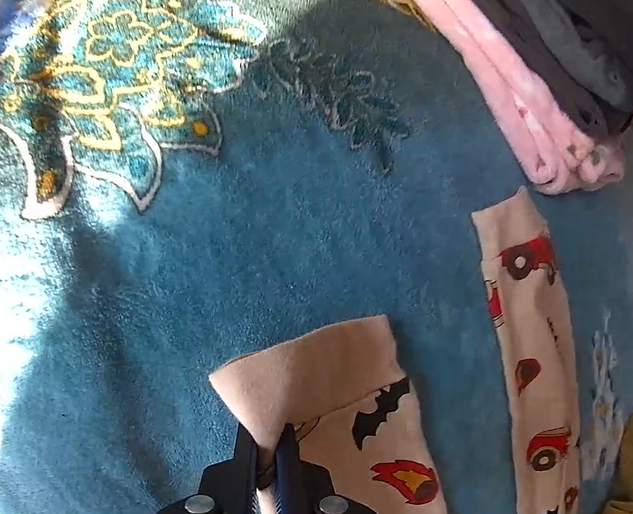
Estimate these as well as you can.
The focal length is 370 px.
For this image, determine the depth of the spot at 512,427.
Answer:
around 7.6 in
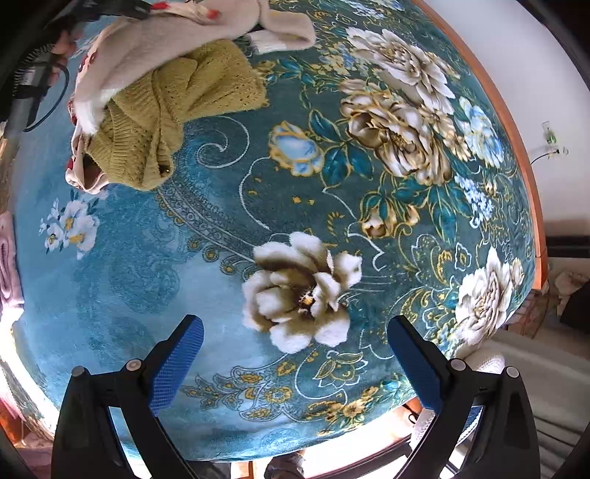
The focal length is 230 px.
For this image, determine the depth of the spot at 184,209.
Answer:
around 9.9 in
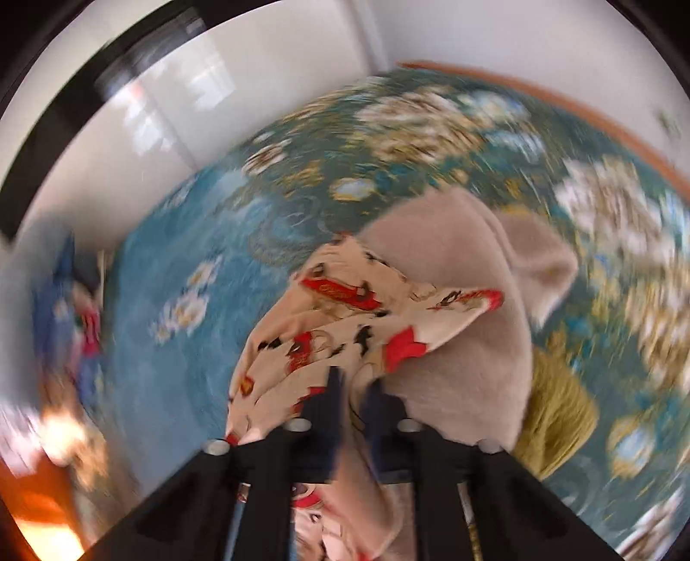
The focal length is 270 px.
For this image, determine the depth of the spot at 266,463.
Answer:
around 2.4 in
